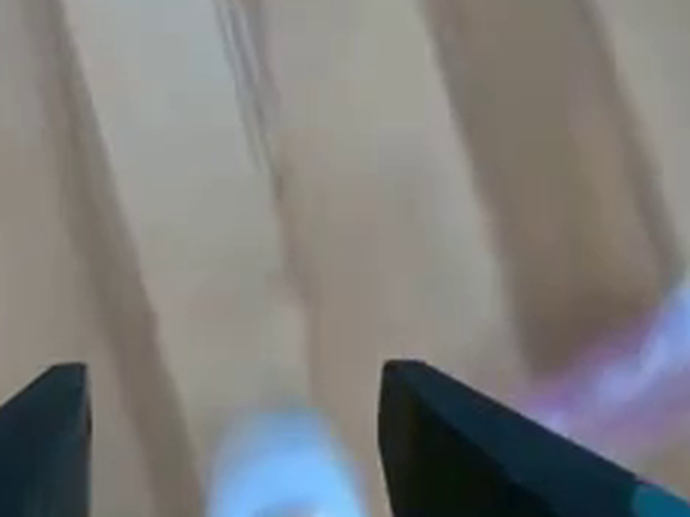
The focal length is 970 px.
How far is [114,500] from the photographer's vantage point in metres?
0.250

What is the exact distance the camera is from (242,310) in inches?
9.88

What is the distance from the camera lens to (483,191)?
25.5cm

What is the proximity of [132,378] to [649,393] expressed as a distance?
13.2cm

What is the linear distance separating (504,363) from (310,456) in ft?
0.180

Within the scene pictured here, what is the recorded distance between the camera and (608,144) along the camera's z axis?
0.846 feet

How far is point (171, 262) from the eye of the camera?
24.8 centimetres

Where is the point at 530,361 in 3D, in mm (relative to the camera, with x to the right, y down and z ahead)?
(46, 26, 259)

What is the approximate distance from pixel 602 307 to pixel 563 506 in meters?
0.192

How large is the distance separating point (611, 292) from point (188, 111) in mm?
117

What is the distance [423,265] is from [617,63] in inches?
2.74

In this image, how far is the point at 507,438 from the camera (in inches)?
3.47

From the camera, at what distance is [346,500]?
25.6 centimetres

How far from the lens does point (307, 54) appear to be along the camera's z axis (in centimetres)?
24.9

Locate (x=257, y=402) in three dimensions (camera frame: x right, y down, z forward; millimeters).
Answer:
(-24, 38, 253)

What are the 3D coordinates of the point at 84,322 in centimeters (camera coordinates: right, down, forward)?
(-6.9, 1.7, 24.7)

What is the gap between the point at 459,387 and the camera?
99 mm

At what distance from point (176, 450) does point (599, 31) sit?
5.97 inches
